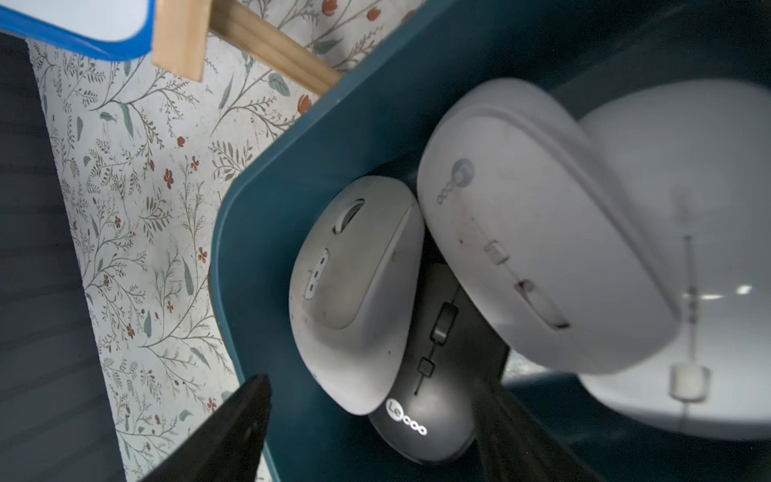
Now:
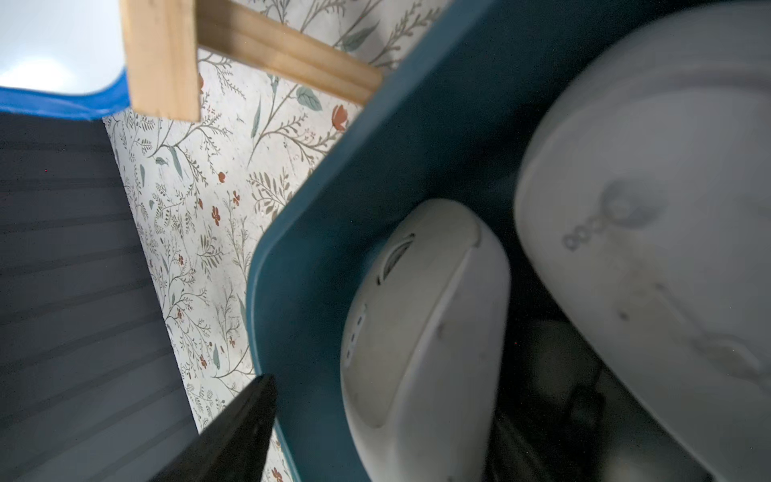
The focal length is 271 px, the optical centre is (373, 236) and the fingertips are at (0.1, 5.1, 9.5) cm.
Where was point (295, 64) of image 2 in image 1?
[275, 55]
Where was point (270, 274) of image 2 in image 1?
[235, 218]
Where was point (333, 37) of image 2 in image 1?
[306, 40]
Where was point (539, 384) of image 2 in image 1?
[425, 309]
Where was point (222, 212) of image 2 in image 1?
[177, 175]
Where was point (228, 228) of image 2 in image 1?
[181, 192]
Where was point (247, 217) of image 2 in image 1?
[204, 182]
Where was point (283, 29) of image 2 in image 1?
[266, 25]
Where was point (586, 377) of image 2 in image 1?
[449, 297]
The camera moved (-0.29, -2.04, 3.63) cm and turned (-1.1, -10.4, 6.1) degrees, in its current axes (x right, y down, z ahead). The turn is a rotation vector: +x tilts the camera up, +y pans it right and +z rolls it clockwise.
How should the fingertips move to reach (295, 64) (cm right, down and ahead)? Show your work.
In image 1: (275, 55)
Lens distortion: small, but non-square pixels can throw off triangulation
Depth ~ 9.1 cm
Right of the camera ~ -2.6 cm
Down from the camera ~ -5.4 cm
From the fingertips = (right, down, depth) - fingertips = (-2.6, -5.4, 9.1) - (0.1, 5.1, 9.5) = (-2.7, -10.5, -0.4) cm
Would the fingertips close on that exact spot? no
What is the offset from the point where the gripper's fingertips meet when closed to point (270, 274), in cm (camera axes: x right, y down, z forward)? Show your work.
In image 1: (235, 218)
Lens distortion: small, but non-square pixels can throw off triangulation
Depth ~ 8.9 cm
Right of the camera = (x - centre x) * depth / focal length = (270 - 373) * 8.9 / 271 = -3.4 cm
Down from the camera = (y - centre y) * depth / focal length = (274 - 236) * 8.9 / 271 = 1.2 cm
From the fingertips = (right, down, depth) - fingertips = (-3.4, 1.2, 8.9) - (0.1, 5.1, 9.5) = (-3.5, -3.9, -0.6) cm
Would the fingertips close on that exact spot? no
